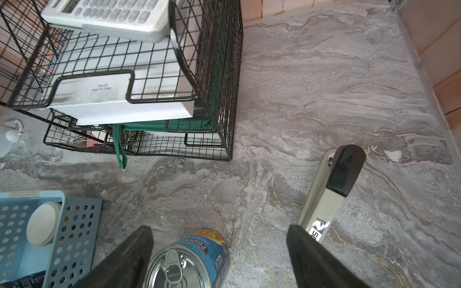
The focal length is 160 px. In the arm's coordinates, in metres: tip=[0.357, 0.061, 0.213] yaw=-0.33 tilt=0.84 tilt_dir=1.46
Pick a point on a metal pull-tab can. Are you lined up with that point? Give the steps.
Metal pull-tab can: at (189, 264)
Going straight down, the gripper lands at: (249, 214)
Gap right in the image ≈ -0.061 m
Gap up in the image ≈ -0.044 m
Image right, in the arm's axes = (cos(yaw), sin(yaw)) = (cos(-0.33), sin(-0.33)) = (0.946, -0.324)
Image up, in the arm's axes = (-sin(yaw), cos(yaw)) = (0.324, 0.946)
Move = gap right · image right + gap up · image up = -0.061 · (0.946, -0.324) + (-0.044) · (0.324, 0.946) = (-0.072, -0.022) m
Target = tip + move = (0.357, 0.061) + (-0.072, -0.022) = (0.285, 0.039) m
Length of the move = √((-0.072)² + (-0.022)²) = 0.075 m
Lined up (within 0.02 m)? 0.075 ≥ 0.02, so no
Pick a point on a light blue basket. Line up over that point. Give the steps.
Light blue basket: at (64, 257)
Going straight down, the gripper lands at: (249, 214)
Gap right in the image ≈ -0.309 m
Gap up in the image ≈ -0.067 m
Image right, in the arm's axes = (cos(yaw), sin(yaw)) = (cos(-0.33), sin(-0.33)) = (0.946, -0.324)
Image up, in the arm's axes = (-sin(yaw), cos(yaw)) = (0.324, 0.946)
Move = gap right · image right + gap up · image up = -0.309 · (0.946, -0.324) + (-0.067) · (0.324, 0.946) = (-0.314, 0.037) m
Target = tip + move = (0.357, 0.061) + (-0.314, 0.037) = (0.043, 0.098) m
Length of the move = √((-0.314)² + 0.037²) = 0.316 m
Lined up to begin with (within 0.02 m)? 0.316 ≥ 0.02, so no
